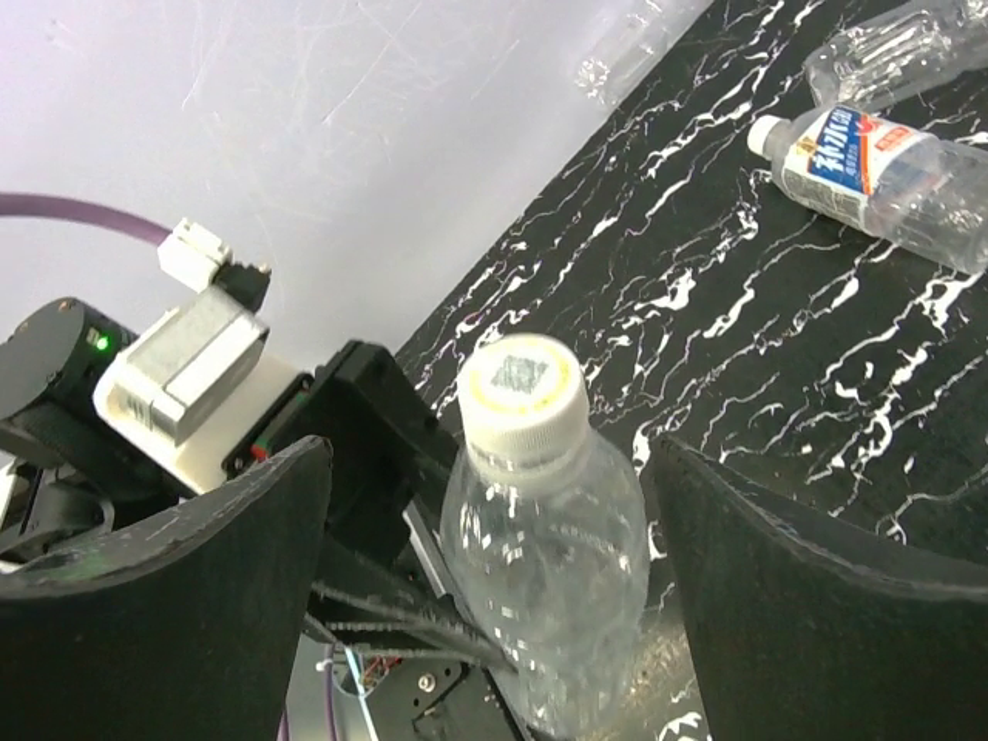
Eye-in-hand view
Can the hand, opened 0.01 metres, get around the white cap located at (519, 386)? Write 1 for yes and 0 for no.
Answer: 0
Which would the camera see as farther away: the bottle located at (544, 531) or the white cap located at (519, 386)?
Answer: the bottle
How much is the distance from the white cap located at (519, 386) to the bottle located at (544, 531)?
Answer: approx. 0.045 metres
